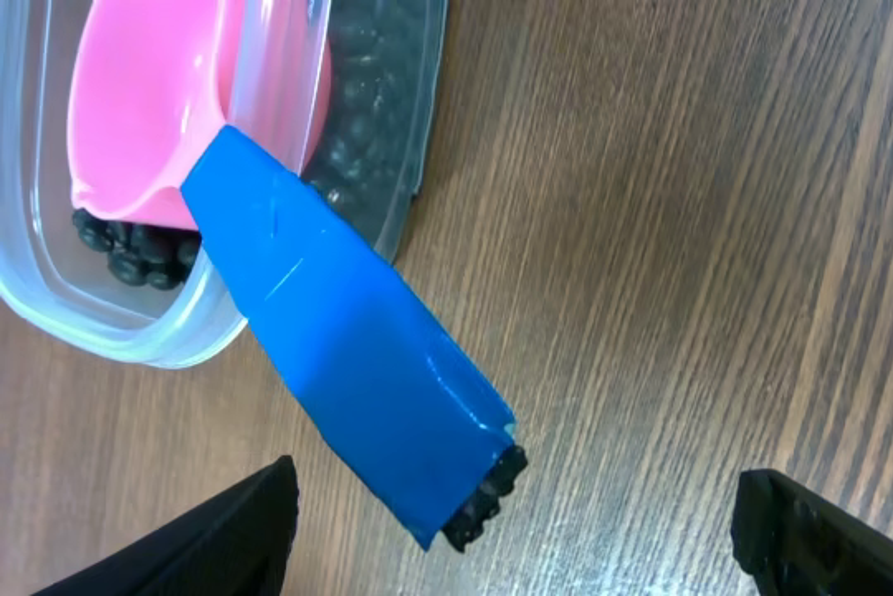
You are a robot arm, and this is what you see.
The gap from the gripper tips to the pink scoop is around 152 millimeters.
